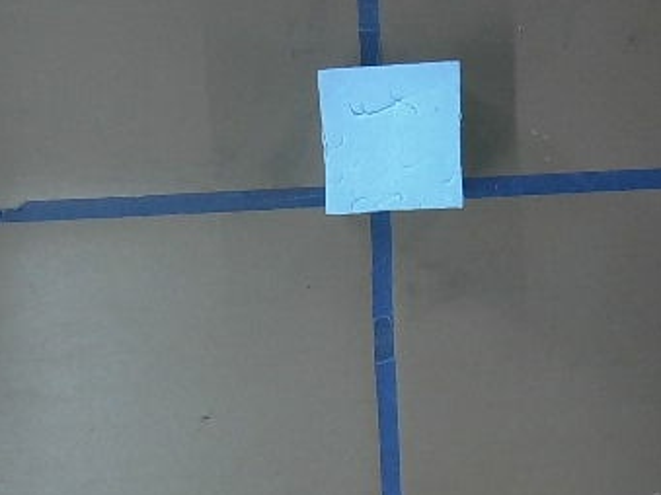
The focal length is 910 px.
**Say the depth of the spot at pixel (628, 176).**
0.44 m

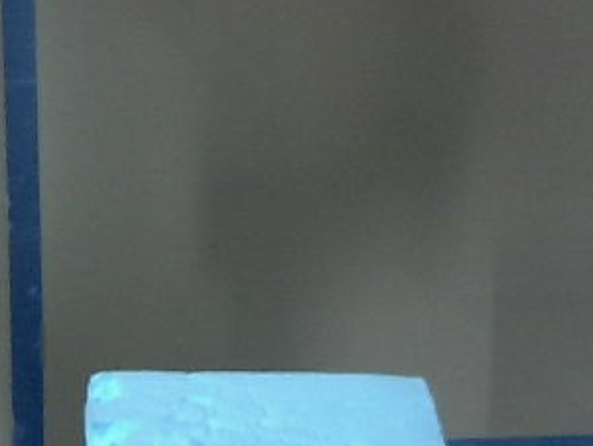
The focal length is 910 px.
**Say the depth of the spot at pixel (52, 431).**
0.28 m

